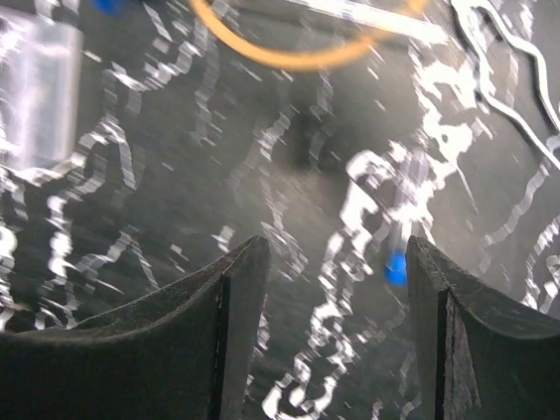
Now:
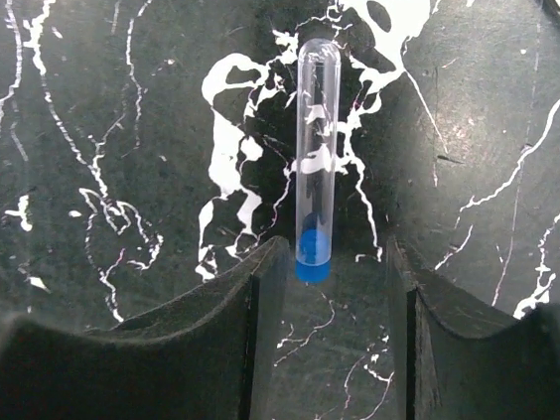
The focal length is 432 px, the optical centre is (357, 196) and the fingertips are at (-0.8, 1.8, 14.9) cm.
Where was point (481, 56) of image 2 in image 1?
[496, 161]
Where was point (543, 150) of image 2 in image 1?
[529, 212]
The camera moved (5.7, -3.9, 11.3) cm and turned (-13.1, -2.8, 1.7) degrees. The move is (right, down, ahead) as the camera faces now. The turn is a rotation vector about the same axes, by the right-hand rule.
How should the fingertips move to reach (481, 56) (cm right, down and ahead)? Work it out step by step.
Same point in image 1: (496, 161)
Lens distortion: small
With the camera's turn undone = (496, 161) rotated by (13.1, 2.8, -1.7) degrees = (524, 51)
Shift in x = 524 − 481 = 43 px
Pixels from centre = 524 − 357 = 167 px
Depth = (focal length × move right − pixels from centre × move ahead) ÷ shift = (432 × 5.7 − 167 × 11.3) ÷ 43 = (2462.4 − 1887.1) ÷ 43 = 575.3 ÷ 43 = 13.4 cm
Right of the camera = (x − centre x) × depth ÷ focal length = (481 − 357) × 13.4 ÷ 432 = 3.8 cm
Down from the camera = (y − centre y) × depth ÷ focal length = (56 − 196) × 13.4 ÷ 432 = -4.3 cm
From the fingertips = (right, down, depth) − fingertips = (3.8, -4.3, 13.4) − (-0.8, 1.8, 14.9) = (4.6, -6.1, -1.5) cm
Would the fingertips close on that exact spot? no
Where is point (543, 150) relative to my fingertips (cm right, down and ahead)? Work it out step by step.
Same point in image 1: (529, 212)
Lens distortion: small
With the camera's turn undone = (529, 212) rotated by (13.1, 2.8, -1.7) degrees = (557, 106)
Shift in y = 106 − 150 = -44 px
Pixels from centre = 106 − 196 = -90 px
Depth = (focal length × move down − pixels from centre × move ahead) ÷ shift = (432 × (-3.9) − (-90) × 11.3) ÷ (-44) = (-1684.8 − (-1017)) ÷ (-44) = -667.8 ÷ (-44) = 15.2 cm
Right of the camera = (x − centre x) × depth ÷ focal length = (543 − 357) × 15.2 ÷ 432 = 6.5 cm
Down from the camera = (y − centre y) × depth ÷ focal length = (150 − 196) × 15.2 ÷ 432 = -1.6 cm
From the fingertips = (right, down, depth) − fingertips = (6.5, -1.6, 15.2) − (-0.8, 1.8, 14.9) = (7.3, -3.4, 0.3) cm
Would the fingertips close on that exact spot? no
